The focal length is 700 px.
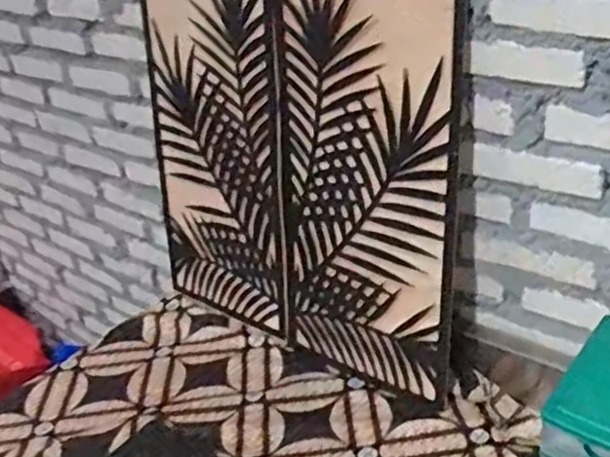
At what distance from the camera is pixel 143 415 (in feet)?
3.419

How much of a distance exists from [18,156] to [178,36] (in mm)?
805

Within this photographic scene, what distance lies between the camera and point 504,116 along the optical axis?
80.3 centimetres

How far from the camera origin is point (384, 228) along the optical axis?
0.950m

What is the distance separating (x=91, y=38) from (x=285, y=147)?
0.482m

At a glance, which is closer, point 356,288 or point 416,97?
point 416,97

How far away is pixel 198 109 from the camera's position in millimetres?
1099

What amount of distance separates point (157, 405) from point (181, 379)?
0.195 feet

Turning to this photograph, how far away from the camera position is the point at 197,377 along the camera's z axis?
3.576 ft

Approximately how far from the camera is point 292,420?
999 mm

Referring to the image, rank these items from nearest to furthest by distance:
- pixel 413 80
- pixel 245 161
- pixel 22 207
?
1. pixel 413 80
2. pixel 245 161
3. pixel 22 207

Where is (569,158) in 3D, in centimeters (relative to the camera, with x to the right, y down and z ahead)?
(30.7, -8.2, 77.9)

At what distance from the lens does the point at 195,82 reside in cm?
110.2

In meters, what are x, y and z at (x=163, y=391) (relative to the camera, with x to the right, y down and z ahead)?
(-0.210, 0.245, 1.087)

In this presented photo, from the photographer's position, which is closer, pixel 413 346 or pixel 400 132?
pixel 400 132

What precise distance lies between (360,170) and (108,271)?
34.98 inches

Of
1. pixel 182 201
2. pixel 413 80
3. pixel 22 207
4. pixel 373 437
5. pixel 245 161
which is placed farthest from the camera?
pixel 22 207

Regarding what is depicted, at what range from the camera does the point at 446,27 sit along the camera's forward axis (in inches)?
30.93

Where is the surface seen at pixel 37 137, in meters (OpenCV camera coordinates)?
(-0.587, -0.203, 1.613)

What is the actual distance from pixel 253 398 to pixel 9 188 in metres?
1.054

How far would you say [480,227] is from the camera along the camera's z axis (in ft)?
2.957

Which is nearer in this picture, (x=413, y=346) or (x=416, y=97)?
(x=416, y=97)

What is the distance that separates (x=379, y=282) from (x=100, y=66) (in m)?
0.703
